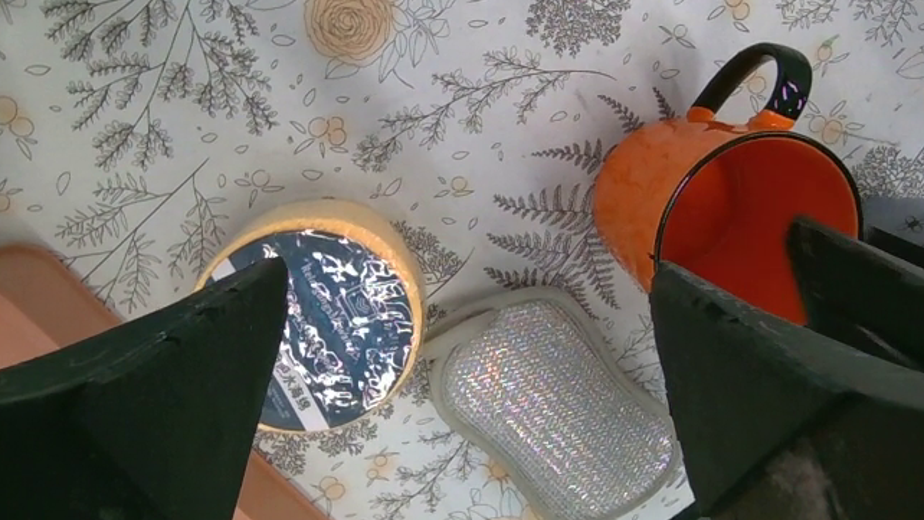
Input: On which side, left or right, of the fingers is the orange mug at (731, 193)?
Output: Confirmed: right.
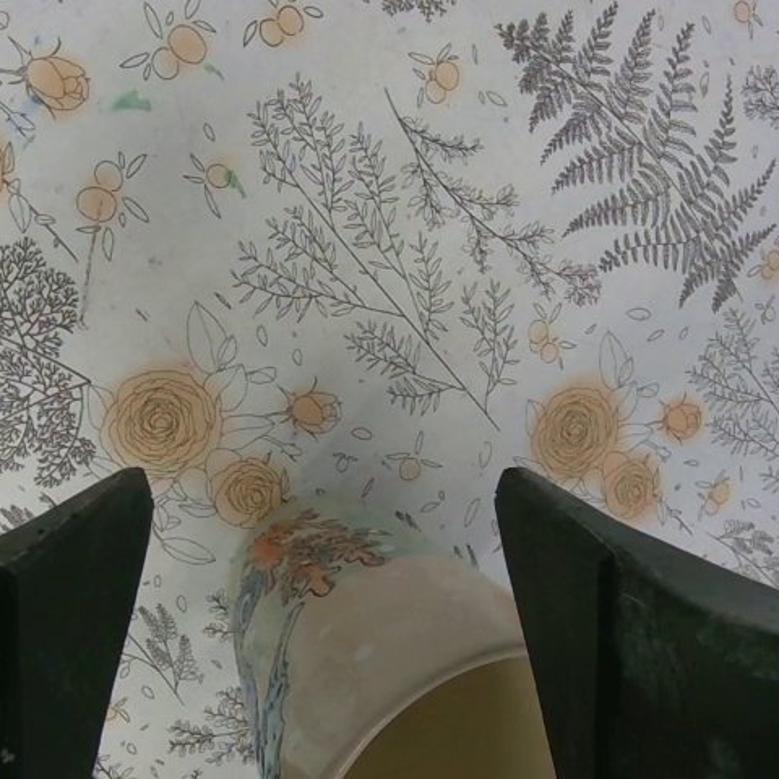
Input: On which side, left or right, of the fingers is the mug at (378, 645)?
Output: Confirmed: right.
